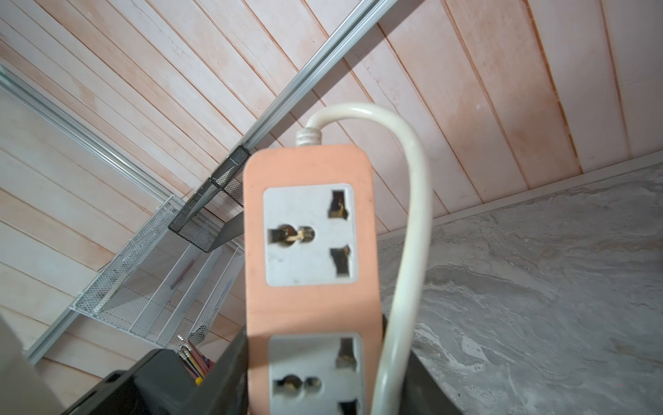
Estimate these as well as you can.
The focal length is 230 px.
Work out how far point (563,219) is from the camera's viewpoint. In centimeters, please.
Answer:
33.1 cm.
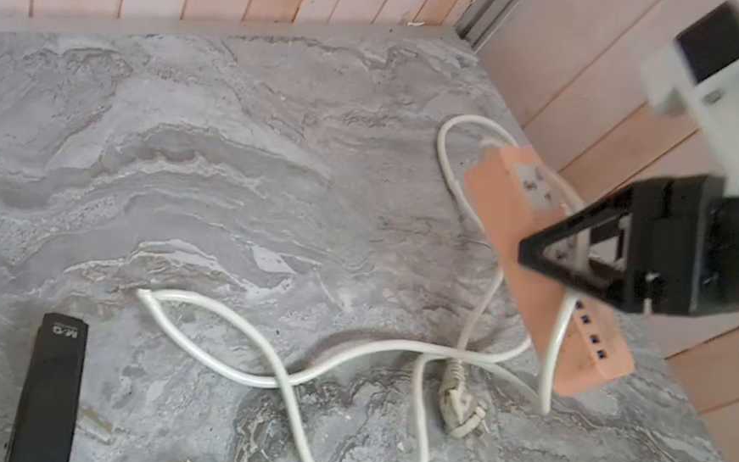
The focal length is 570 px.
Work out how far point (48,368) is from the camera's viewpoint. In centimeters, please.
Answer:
25.6 cm.
